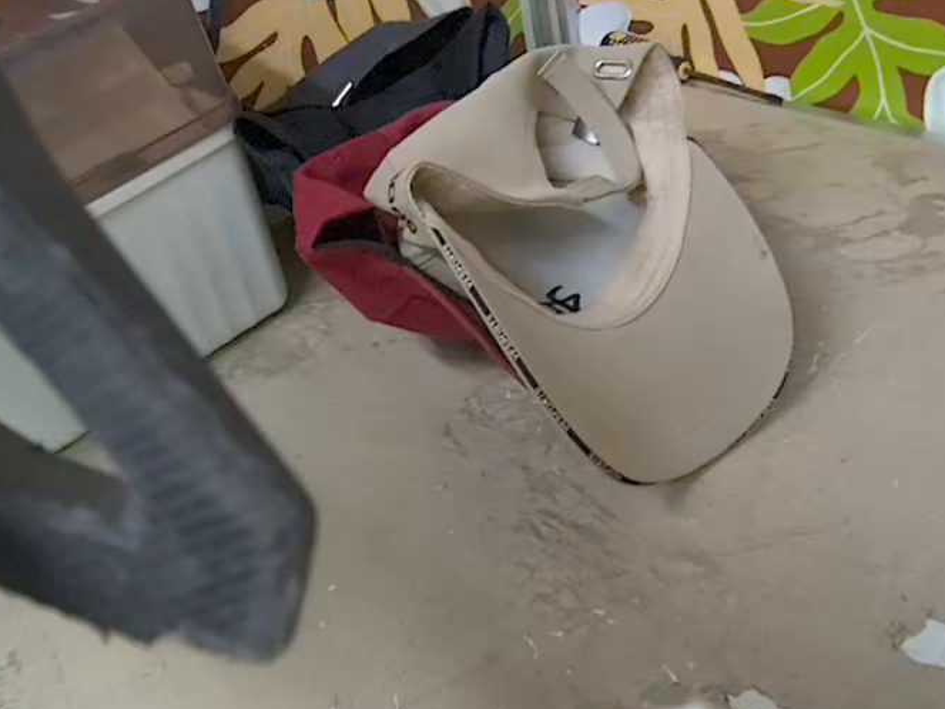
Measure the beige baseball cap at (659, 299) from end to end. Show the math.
True span ≈ 21.8 cm
Edge pixels: (483, 83), (757, 419)
Span in the image = sqrt((757 - 483)^2 + (419 - 83)^2) = 434 px
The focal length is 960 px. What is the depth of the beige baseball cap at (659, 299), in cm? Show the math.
Distance = focal length * true span / span in the image = 960 * 21.8 / 434 = 48.2 cm
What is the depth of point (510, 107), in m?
0.525
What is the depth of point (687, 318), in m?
0.477
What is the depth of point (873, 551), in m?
0.405
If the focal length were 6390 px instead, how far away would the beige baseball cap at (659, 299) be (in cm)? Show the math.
Distance = focal length * true span / span in the image = 6390 * 21.8 / 434 = 321.0 cm
